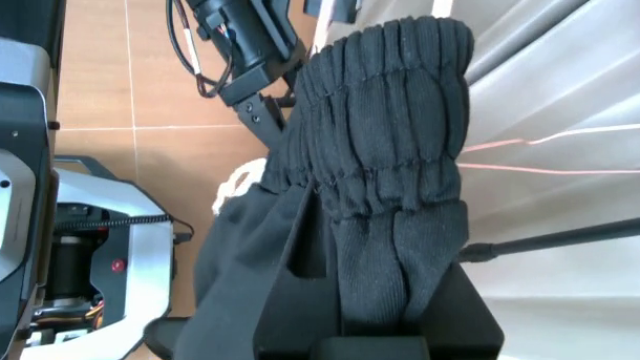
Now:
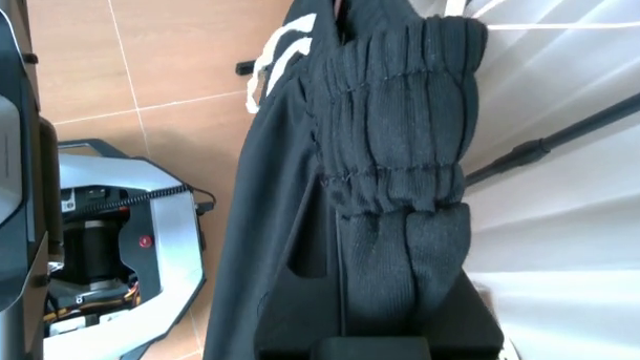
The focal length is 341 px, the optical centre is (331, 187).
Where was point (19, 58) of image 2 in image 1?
[45, 128]
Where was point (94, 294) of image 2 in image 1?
[56, 310]
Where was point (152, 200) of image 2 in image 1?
[132, 226]
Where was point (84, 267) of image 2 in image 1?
[52, 283]
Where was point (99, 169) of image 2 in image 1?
[86, 187]
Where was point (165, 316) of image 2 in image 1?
[122, 343]
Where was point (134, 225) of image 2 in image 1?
[110, 247]
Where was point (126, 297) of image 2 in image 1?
[87, 315]
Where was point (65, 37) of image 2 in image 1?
[78, 48]
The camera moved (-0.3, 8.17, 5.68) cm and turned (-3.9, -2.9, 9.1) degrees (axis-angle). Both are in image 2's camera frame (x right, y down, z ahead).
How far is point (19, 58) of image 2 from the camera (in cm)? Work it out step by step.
Match in image 1: (45, 128)
Lens distortion: too large to triangulate
Depth: about 31.4 cm
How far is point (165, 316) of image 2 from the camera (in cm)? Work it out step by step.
Match in image 1: (122, 343)
Lens distortion: small
With the camera's turn undone = (122, 343) rotated by (3.9, 2.9, -9.1) degrees = (174, 340)
Shift in y = 340 - 316 = 24 px
Pixels from centre = 340 - 187 = 153 px
Depth = (focal length * move down - pixels from centre * move ahead) / shift = (341 * 8.17 - 153 * 5.68) / 24 = (2785.97 - 869.04) / 24 = 1916.93 / 24 = 79.9 cm
